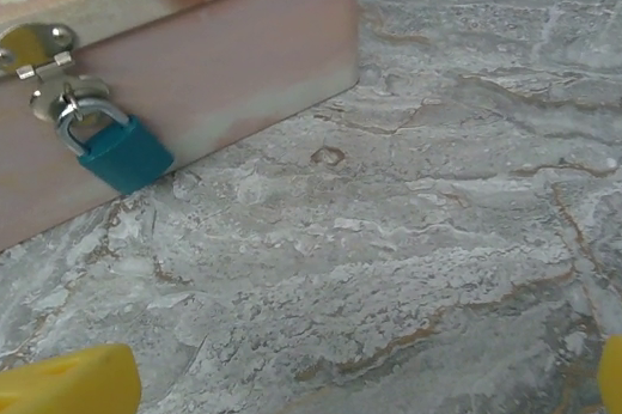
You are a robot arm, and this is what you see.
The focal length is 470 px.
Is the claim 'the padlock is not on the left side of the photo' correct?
no
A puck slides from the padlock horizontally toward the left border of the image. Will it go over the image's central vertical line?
no
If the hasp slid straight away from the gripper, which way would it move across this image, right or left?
left
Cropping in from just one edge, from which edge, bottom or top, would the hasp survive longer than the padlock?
bottom
